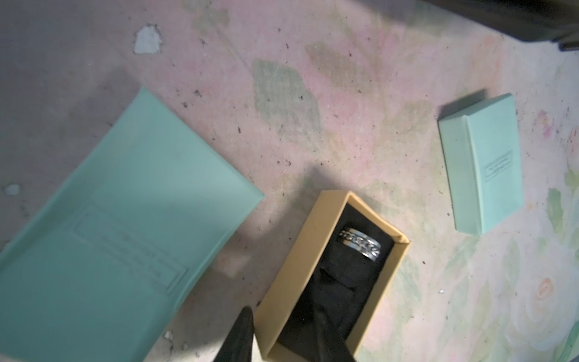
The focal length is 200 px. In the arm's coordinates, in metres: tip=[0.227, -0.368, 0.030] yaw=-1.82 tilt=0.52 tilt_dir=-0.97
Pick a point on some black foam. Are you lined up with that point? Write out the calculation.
Black foam: at (338, 282)
Spot straight below the gripper: (283, 308)
Gap right in the picture ≈ 0.028 m
Gap up in the picture ≈ 0.009 m
Picture right, in the arm's axes = (cos(yaw), sin(yaw)) = (cos(-1.82), sin(-1.82)) = (-0.247, -0.969)
Picture up, in the arm's axes = (-sin(yaw), cos(yaw)) = (0.969, -0.247)
Move = gap right × picture right + gap up × picture up = 0.028 × (-0.247, -0.969) + 0.009 × (0.969, -0.247) = (0.002, -0.029) m
Target = tip + move = (0.227, -0.368) + (0.002, -0.029) = (0.229, -0.397) m
Distance to move = √(0.002² + (-0.029)²) = 0.029 m
Lined up (within 0.02 m)? 0.029 ≥ 0.02, so no
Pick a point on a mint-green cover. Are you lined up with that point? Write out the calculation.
Mint-green cover: at (125, 220)
Spot straight below the gripper: (283, 308)
Gap right in the picture ≈ -0.056 m
Gap up in the picture ≈ 0.046 m
Picture right, in the arm's axes = (cos(yaw), sin(yaw)) = (cos(-1.82), sin(-1.82)) = (-0.247, -0.969)
Picture up, in the arm's axes = (-sin(yaw), cos(yaw)) = (0.969, -0.247)
Move = gap right × picture right + gap up × picture up = -0.056 × (-0.247, -0.969) + 0.046 × (0.969, -0.247) = (0.058, 0.043) m
Target = tip + move = (0.227, -0.368) + (0.058, 0.043) = (0.285, -0.325) m
Distance to move = √(0.058² + 0.043²) = 0.072 m
Lined up (within 0.02 m)? 0.072 ≥ 0.02, so no
